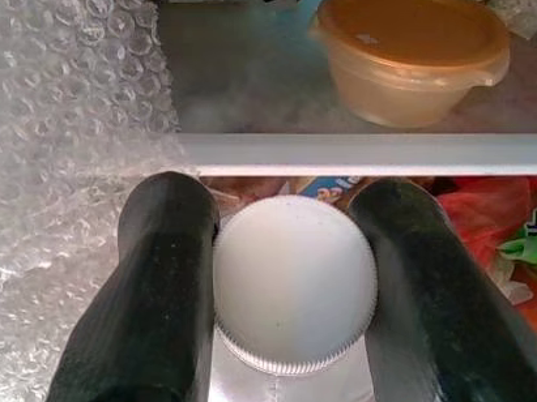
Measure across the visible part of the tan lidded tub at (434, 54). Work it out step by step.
Physical size ≈ 11.9 cm
Edge pixels: (327, 54), (510, 54)
Size in the image = 510 − 327 = 183 px
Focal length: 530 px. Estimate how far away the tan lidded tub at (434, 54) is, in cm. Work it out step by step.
Distance = focal length × physical size / size in the image = 530 × 11.9 / 183 = 34.5 cm
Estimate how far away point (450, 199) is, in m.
0.465
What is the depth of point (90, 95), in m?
0.197
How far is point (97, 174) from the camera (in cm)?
20.9
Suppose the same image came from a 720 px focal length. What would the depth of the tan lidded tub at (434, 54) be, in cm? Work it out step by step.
Distance = focal length × physical size / size in the image = 720 × 11.9 / 183 = 46.8 cm
